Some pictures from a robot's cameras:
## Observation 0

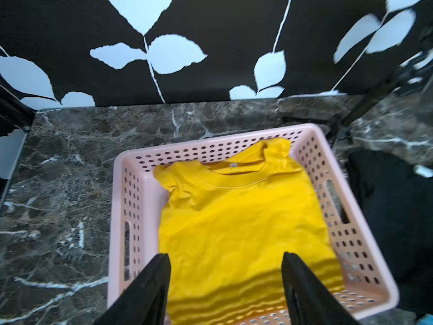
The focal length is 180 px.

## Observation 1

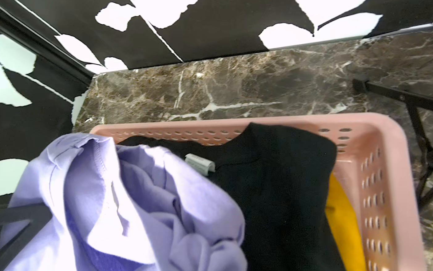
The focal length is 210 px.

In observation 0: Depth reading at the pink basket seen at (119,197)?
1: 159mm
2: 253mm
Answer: 2
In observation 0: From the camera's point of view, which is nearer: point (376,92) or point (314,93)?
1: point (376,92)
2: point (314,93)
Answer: 1
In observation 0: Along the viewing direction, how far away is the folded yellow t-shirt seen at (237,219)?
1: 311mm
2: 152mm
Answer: 1
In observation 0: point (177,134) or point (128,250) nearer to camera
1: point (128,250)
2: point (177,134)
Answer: 1
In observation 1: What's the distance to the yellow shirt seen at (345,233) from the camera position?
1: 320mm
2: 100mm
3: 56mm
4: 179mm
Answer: 4
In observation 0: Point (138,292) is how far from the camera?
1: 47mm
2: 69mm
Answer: 2
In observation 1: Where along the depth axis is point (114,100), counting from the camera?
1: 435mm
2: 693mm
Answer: 1
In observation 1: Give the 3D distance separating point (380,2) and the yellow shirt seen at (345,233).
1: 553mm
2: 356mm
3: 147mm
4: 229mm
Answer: 4
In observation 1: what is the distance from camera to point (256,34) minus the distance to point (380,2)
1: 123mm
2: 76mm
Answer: 2
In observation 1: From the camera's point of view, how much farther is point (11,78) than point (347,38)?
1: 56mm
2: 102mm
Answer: 2
